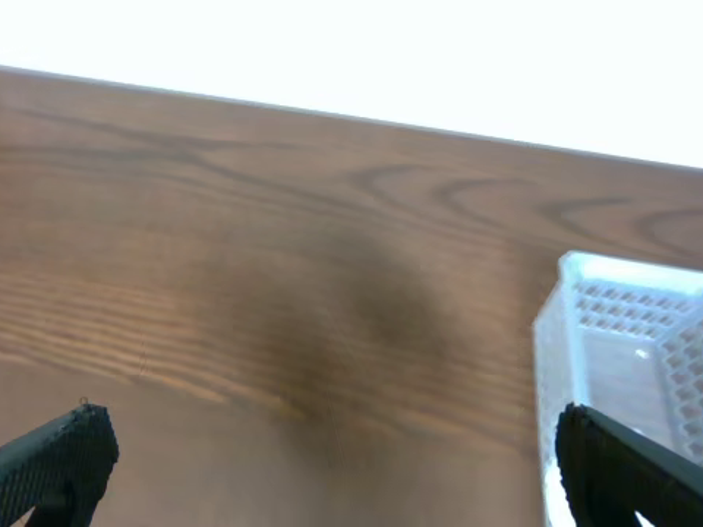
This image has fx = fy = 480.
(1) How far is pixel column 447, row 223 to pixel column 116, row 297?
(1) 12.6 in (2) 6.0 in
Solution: (1) 12.6 in
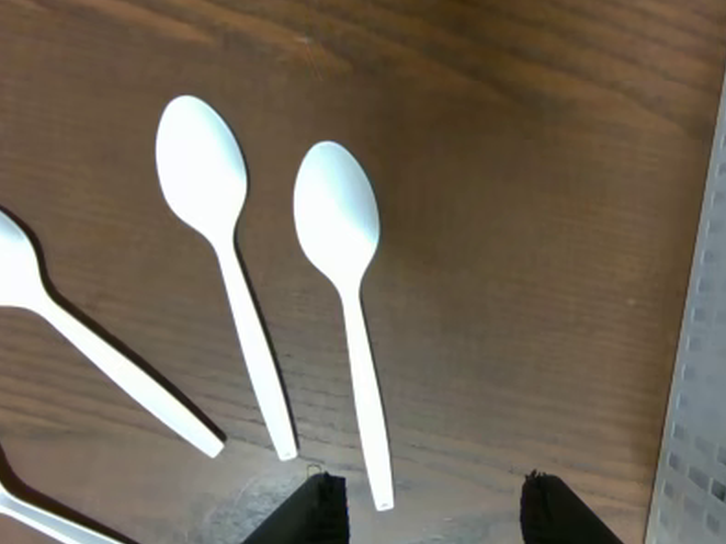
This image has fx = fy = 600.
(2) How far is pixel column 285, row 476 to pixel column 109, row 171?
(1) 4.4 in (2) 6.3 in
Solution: (2) 6.3 in
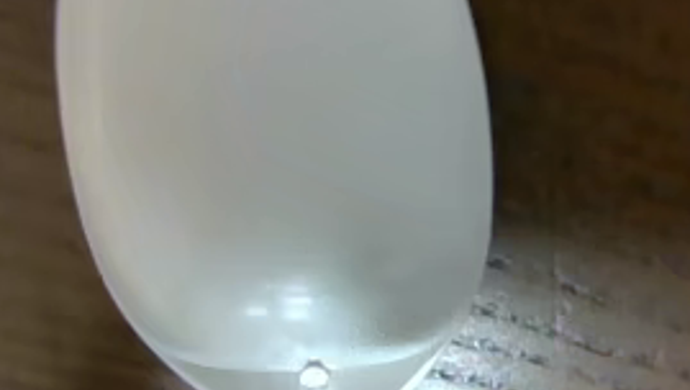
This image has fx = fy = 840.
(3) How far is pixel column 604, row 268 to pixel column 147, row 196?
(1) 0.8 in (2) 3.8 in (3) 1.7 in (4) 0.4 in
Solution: (3) 1.7 in
